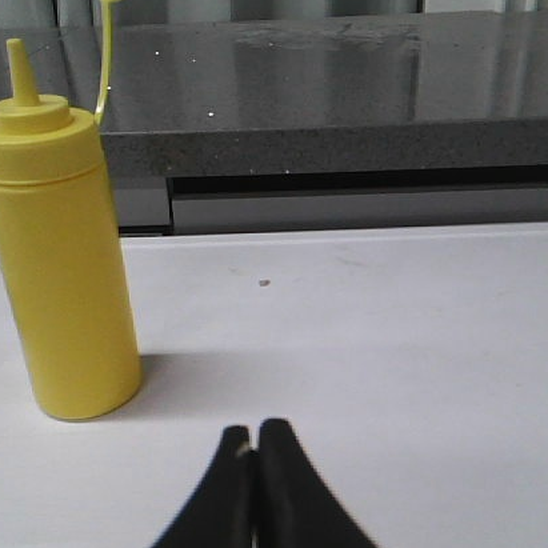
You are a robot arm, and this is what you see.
**Question:** Should the hand be moved left or right to match up with the bottle at pixel (42,178)?
**Answer:** left

**Question:** fingertips to the bottle at pixel (42,178), forward component along the tool axis only, in inches?
**Answer:** 8.0

